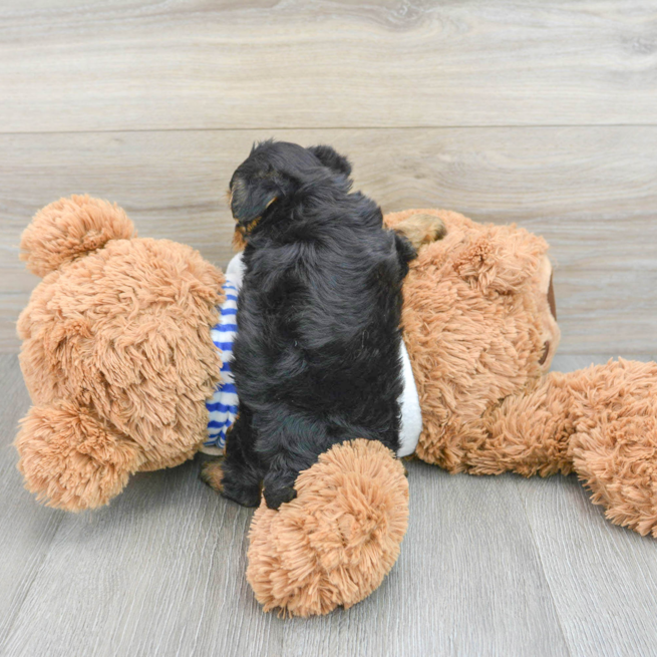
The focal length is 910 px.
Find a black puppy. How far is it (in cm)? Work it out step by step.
Pixel: (310, 319)
Edge pixels: (289, 500), (319, 147)
Span in pixels = sqrt((319 - 289)**2 + (500 - 147)**2) = 354 px
Actual span ~ 23.7 cm
Distance = focal length * actual span / span in pixels = 910 * 23.7 / 354 = 60.9 cm
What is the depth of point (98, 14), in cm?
74.5
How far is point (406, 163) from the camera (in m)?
0.782
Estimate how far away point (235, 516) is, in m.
0.664
